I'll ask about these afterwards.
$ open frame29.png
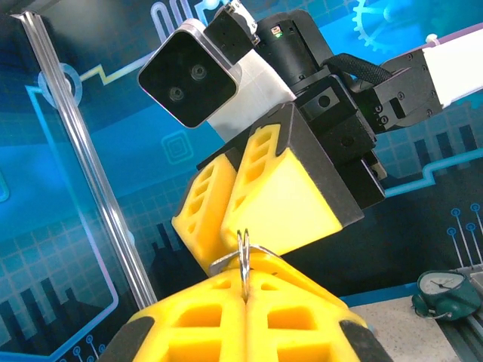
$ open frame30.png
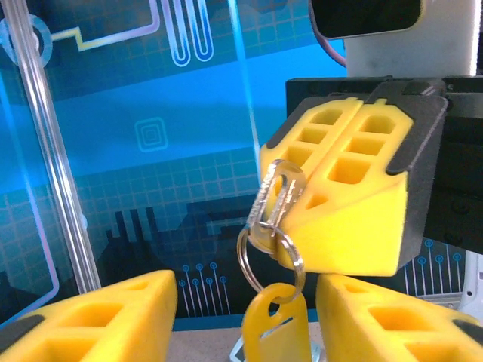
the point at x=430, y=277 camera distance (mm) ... 651
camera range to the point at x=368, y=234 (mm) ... 80
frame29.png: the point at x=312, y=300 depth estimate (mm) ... 71
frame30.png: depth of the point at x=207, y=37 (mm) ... 637
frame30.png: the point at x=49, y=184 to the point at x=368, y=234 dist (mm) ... 811
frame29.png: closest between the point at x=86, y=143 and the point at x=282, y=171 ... point at x=282, y=171
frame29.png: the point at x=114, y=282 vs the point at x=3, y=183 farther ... point at x=114, y=282
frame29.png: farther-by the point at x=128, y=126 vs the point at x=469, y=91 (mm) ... 505
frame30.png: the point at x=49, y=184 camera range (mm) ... 715
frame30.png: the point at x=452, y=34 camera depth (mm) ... 110
